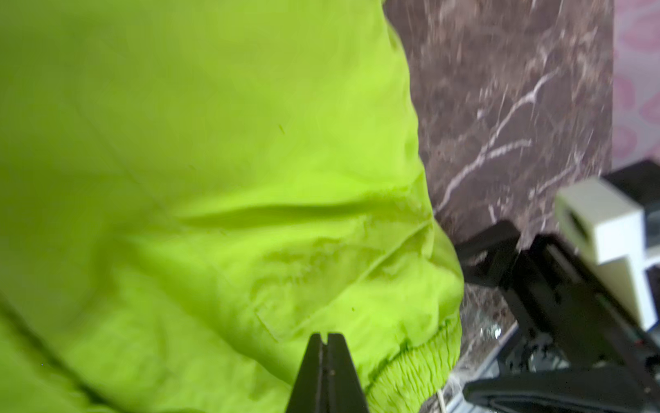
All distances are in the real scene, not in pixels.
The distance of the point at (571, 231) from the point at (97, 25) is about 10 in.
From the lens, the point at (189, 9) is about 4 in away.
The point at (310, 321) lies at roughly 6 in from the camera.
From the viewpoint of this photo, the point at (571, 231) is 6 in away.
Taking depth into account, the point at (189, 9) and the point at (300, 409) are 5 in apart.
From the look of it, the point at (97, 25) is 4 in from the camera.
